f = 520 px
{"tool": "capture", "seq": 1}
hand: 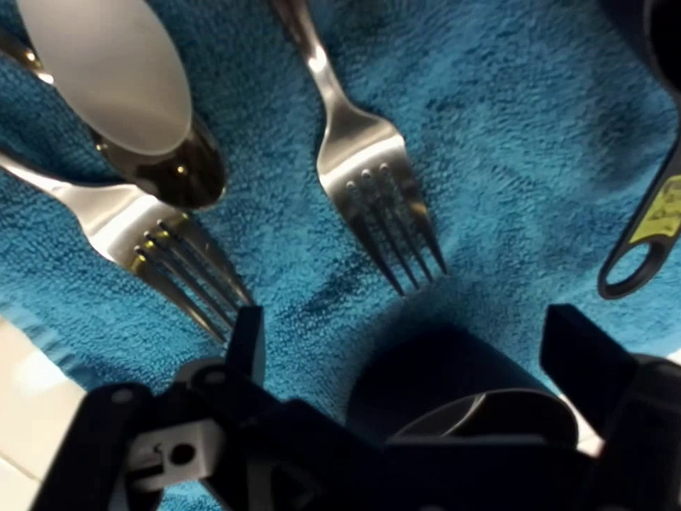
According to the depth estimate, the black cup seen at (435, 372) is 0.195 m from the camera.
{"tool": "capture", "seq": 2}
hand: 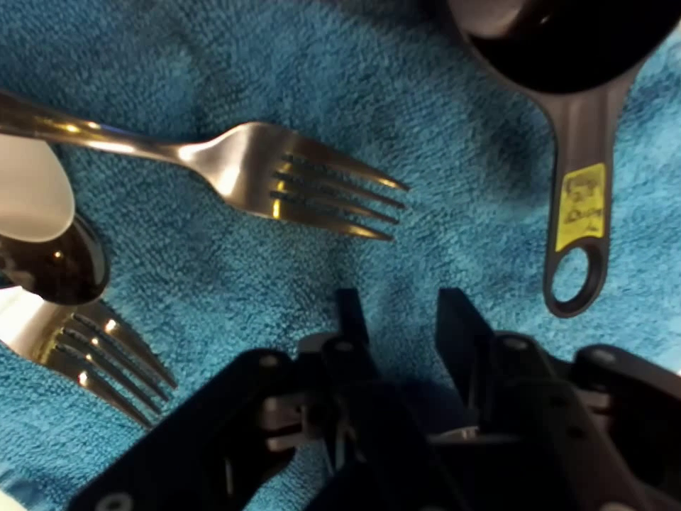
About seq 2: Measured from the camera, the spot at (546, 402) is 0.100 m away.
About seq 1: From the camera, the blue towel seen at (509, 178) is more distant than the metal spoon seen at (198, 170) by 0.038 m.
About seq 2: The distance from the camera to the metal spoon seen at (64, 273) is 0.156 m.
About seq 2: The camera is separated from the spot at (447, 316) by 0.163 m.
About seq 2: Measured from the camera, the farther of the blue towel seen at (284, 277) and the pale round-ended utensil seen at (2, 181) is the blue towel.
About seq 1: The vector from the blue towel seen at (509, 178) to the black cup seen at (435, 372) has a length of 0.075 m.
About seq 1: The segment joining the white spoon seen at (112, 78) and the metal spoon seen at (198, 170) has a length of 0.033 m.
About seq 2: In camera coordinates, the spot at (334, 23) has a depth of 0.157 m.
